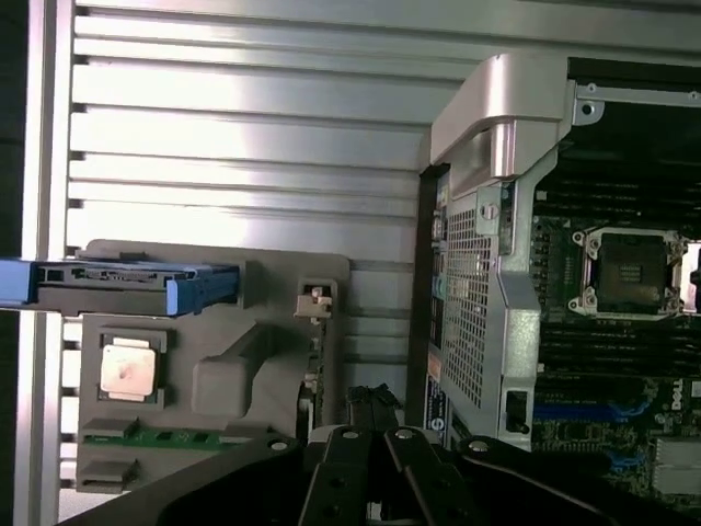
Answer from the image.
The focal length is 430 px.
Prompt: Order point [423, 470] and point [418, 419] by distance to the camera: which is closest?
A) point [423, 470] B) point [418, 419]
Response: A) point [423, 470]

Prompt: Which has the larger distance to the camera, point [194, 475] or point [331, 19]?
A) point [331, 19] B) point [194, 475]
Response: A) point [331, 19]

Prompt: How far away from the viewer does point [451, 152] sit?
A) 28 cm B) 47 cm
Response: A) 28 cm

